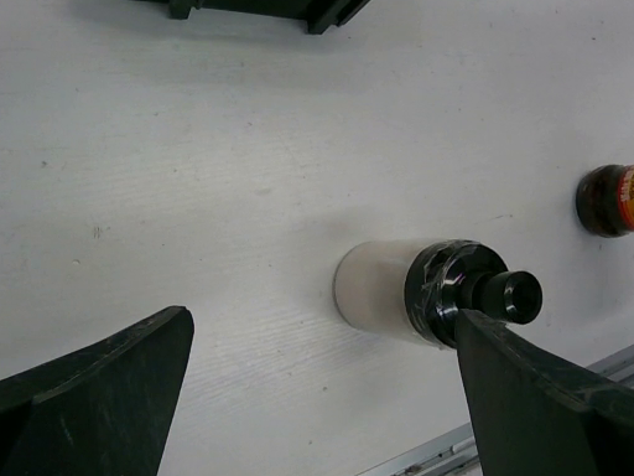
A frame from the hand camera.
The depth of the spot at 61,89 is 279 mm.
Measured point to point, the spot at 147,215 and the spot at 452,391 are 260 mm apart.
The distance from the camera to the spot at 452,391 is 374 mm.
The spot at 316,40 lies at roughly 342 mm from the camera.
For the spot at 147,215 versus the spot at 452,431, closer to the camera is the spot at 147,215.
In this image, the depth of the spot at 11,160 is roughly 268 mm.
